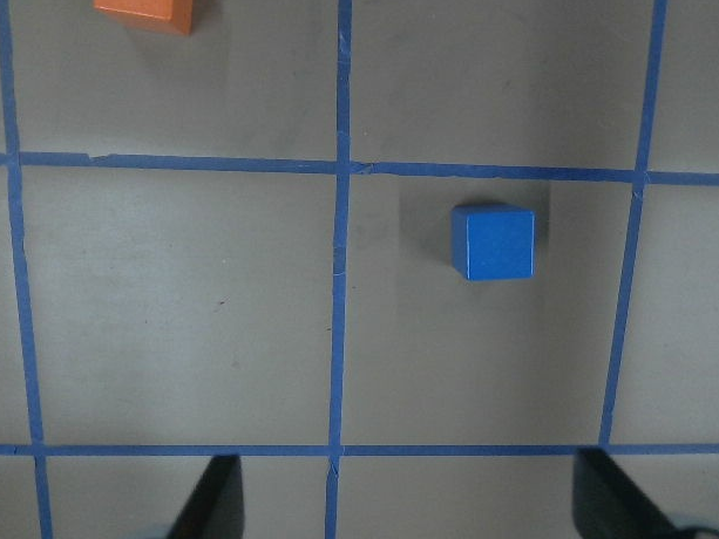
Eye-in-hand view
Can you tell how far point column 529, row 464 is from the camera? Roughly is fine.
about 0.48 metres
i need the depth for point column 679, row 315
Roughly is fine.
about 0.46 metres
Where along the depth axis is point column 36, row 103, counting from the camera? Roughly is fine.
about 0.40 metres
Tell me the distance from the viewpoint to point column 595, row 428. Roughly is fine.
about 0.48 metres
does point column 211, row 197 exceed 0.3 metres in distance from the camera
yes
